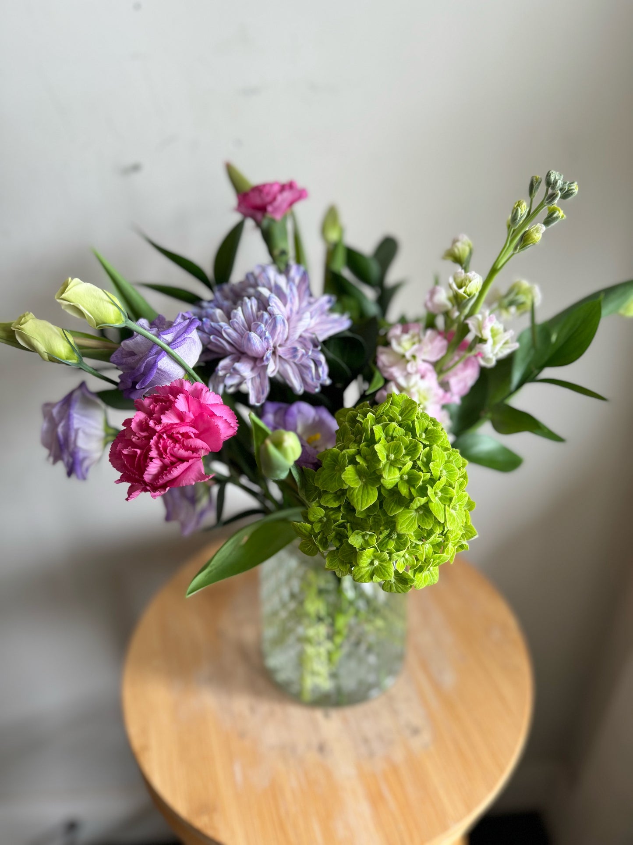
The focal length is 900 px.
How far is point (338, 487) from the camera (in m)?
0.492
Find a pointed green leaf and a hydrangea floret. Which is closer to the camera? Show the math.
Pointed green leaf: at (248, 548), depth: about 59.0 cm
Hydrangea floret: at (388, 497), depth: about 48.8 cm
Compare the depths: 48.8 < 59.0
Closer to the camera: hydrangea floret
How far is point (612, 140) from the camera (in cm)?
72.7
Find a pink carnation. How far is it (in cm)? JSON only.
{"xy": [171, 438], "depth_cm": 47.2}
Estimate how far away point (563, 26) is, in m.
0.681
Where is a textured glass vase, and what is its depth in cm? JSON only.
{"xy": [328, 631], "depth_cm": 69.9}
